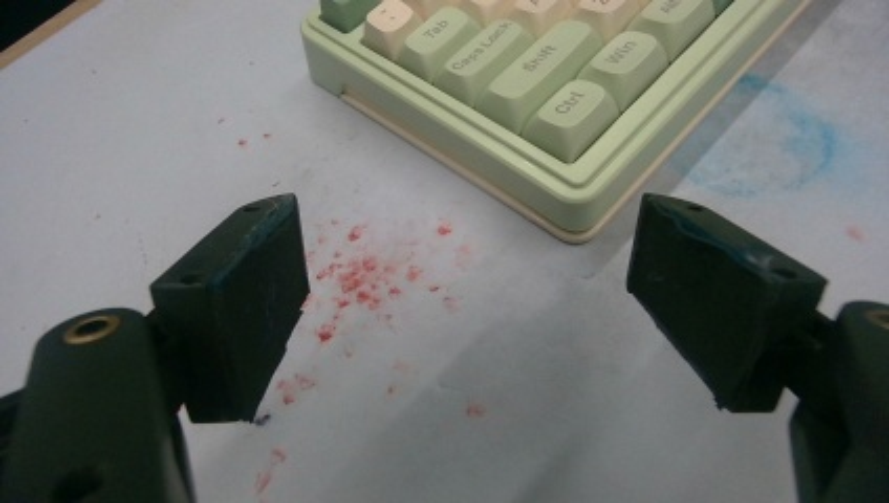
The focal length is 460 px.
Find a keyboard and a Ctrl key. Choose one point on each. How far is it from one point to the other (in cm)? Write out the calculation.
Keyboard: pixel (550, 93), depth ≈ 13.3 cm
Ctrl key: pixel (573, 120), depth ≈ 12.2 cm
Offset across the image ≈ 1.2 cm
Depth offset = 13.3 - 12.2 = 1.1 cm
Straight-line distance = √(offset across the image² + depth offset²) = √(1.2² + 1.1²) = 1.6 cm
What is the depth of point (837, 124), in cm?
13.3
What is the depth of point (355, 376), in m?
0.133
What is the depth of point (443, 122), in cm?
14.3
